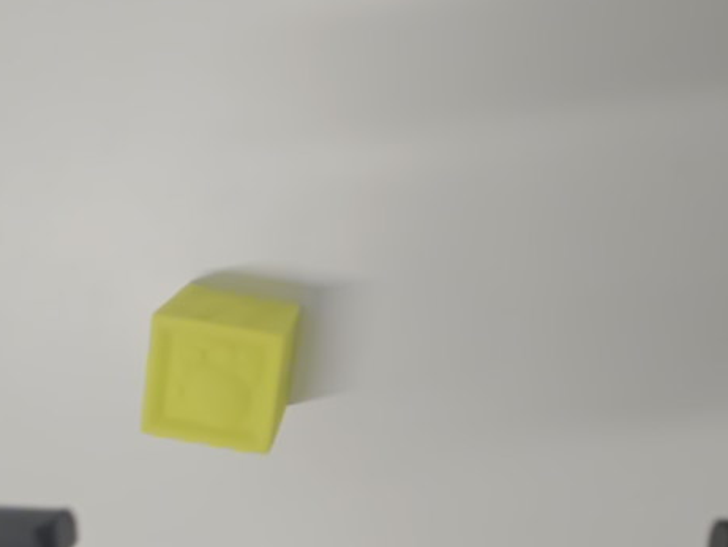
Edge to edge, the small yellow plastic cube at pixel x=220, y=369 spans 5.8 centimetres.
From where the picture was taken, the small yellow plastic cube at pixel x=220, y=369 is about 33.1 centimetres away.
